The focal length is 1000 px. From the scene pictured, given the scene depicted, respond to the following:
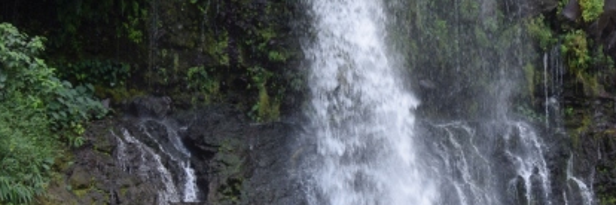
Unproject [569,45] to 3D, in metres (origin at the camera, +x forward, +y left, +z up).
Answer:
(18.82, -4.99, 1.10)

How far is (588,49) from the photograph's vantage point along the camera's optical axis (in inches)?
749

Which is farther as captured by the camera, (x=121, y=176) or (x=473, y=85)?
(x=473, y=85)

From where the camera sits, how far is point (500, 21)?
730 inches

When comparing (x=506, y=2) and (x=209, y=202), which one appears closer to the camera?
(x=209, y=202)

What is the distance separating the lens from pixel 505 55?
18512mm

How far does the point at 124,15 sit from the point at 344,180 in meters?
4.32

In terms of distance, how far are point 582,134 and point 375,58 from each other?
13.0 feet

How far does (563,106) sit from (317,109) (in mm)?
5189

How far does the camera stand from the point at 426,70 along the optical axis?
1787cm

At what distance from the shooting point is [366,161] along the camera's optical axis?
633 inches

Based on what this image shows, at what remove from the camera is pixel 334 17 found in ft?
56.1

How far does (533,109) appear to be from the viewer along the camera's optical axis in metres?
18.5

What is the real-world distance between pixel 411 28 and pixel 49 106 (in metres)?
6.55

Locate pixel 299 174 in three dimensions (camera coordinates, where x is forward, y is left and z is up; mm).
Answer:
(15337, 111, -1096)

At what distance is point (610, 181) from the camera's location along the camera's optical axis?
54.9ft

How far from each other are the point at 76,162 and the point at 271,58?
13.3ft

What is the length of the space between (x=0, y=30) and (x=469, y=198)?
741cm

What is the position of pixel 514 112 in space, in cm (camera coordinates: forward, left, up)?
(1838, -383, -18)

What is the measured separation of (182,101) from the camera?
1631 cm

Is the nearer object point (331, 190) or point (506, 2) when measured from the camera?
point (331, 190)
